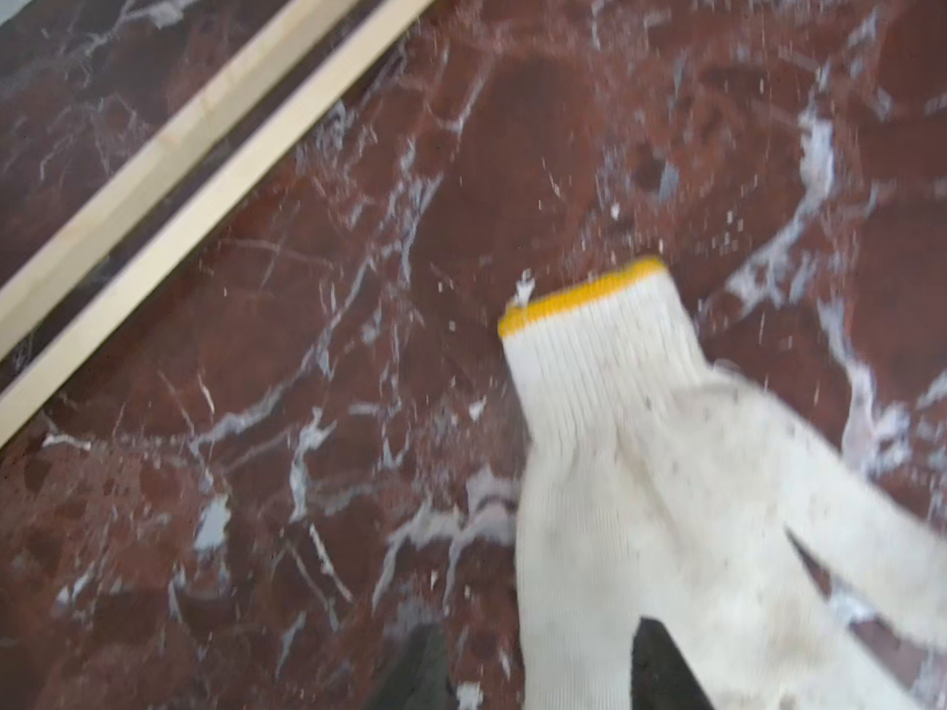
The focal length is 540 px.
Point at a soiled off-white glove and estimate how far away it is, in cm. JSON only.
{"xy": [680, 475], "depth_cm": 18.6}
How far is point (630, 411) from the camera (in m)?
0.199
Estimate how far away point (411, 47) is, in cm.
28.2
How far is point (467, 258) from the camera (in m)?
0.239
